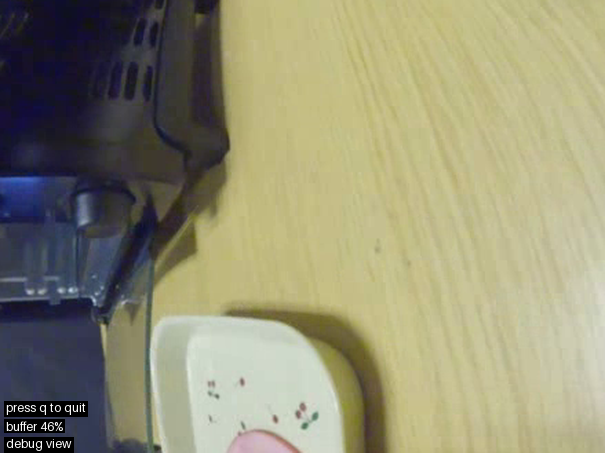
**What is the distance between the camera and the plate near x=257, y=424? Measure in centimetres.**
18.2 cm

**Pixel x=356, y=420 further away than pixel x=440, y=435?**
Yes

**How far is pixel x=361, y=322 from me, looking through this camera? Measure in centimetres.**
14.0 cm

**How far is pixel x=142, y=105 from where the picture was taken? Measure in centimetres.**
22.8 cm

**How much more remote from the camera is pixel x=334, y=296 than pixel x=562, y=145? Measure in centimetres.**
6.7 cm

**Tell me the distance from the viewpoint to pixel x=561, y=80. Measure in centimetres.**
8.6 cm

